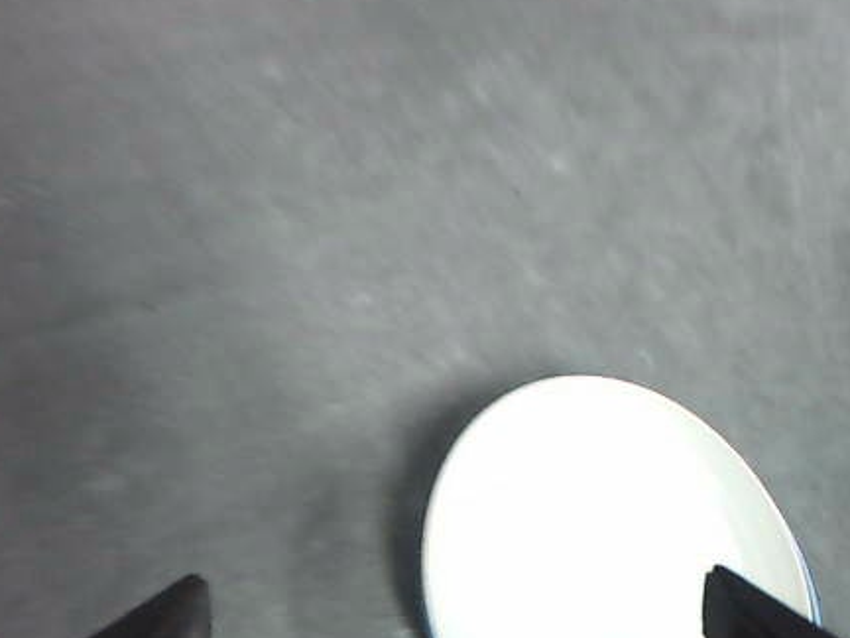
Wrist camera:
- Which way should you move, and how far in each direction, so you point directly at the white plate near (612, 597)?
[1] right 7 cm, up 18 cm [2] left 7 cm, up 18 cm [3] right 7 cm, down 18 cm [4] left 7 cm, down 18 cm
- 3
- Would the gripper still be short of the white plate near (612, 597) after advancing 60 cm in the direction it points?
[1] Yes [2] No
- 2
